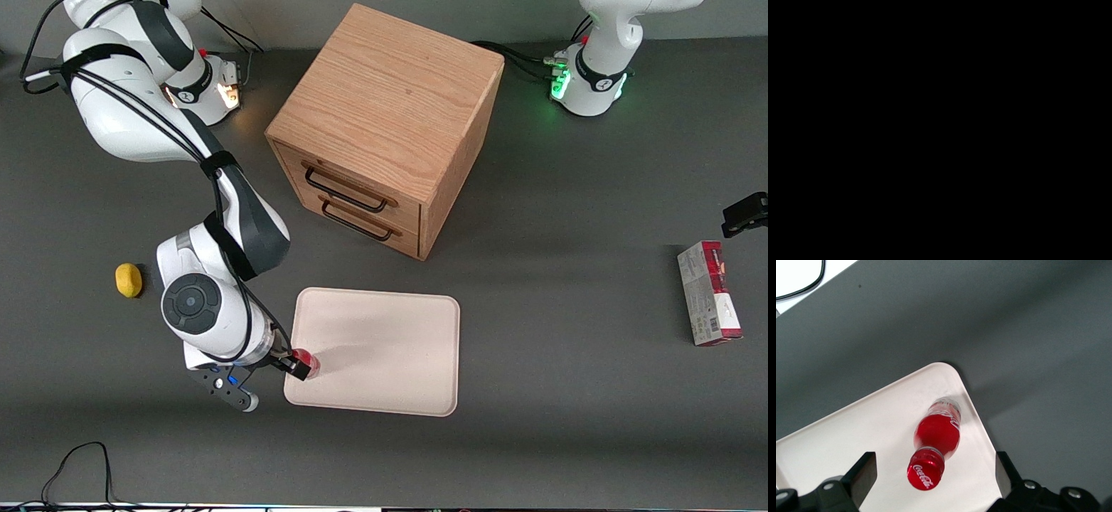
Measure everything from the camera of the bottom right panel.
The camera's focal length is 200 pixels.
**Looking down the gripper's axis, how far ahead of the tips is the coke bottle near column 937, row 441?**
4cm.

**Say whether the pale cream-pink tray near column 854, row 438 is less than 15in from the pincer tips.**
Yes.

